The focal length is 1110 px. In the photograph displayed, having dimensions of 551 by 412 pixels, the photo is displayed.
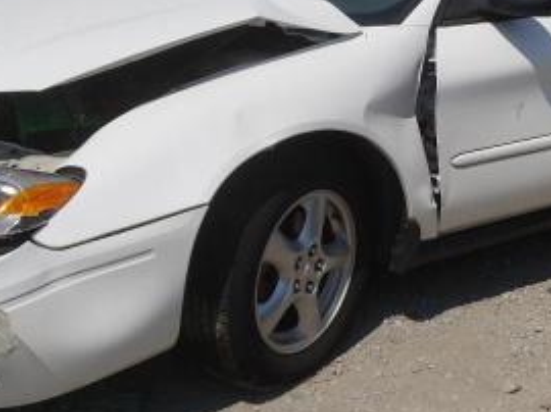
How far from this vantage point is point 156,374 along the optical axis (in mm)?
3571

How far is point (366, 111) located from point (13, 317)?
1160 mm

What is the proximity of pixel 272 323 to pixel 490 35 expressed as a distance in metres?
1.16

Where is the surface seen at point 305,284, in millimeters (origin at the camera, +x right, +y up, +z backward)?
(91, -235, -3396)

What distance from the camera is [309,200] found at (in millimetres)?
3306

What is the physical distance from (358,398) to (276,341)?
0.30m

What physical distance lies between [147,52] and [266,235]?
61 centimetres

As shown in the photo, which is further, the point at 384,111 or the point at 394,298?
the point at 394,298

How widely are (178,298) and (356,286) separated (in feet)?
2.31

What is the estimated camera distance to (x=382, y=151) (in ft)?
11.1

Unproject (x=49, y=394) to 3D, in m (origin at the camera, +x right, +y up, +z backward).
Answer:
(-0.57, -0.48, -2.99)

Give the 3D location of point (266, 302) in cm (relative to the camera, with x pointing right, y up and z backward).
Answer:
(-2, -28, -333)

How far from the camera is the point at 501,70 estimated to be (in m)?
3.54

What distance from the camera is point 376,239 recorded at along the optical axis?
356 centimetres

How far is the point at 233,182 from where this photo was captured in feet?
10.1

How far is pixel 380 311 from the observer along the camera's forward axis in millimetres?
3941

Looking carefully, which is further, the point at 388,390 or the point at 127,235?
the point at 388,390

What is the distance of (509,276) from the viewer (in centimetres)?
417

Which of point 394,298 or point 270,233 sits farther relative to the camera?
point 394,298

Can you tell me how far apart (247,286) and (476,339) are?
964 millimetres

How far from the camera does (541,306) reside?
394 cm
